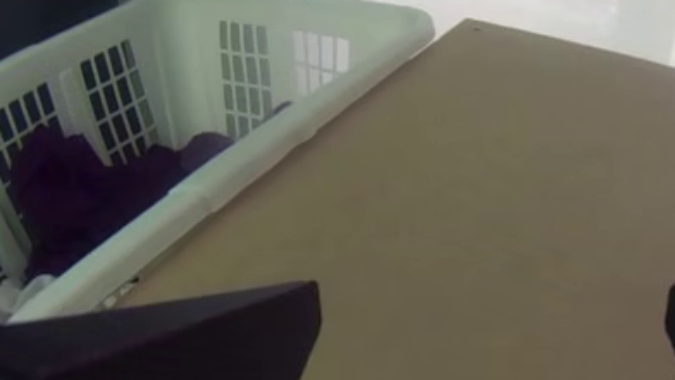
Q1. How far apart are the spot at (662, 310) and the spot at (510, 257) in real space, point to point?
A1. roughly 8.4 centimetres

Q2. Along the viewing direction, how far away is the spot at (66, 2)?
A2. roughly 116.4 centimetres

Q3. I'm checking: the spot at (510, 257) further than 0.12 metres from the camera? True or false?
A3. true

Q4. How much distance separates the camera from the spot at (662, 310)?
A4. roughly 25.9 centimetres

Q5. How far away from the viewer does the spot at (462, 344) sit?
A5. roughly 25.8 centimetres

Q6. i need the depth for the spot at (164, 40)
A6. roughly 72.8 centimetres

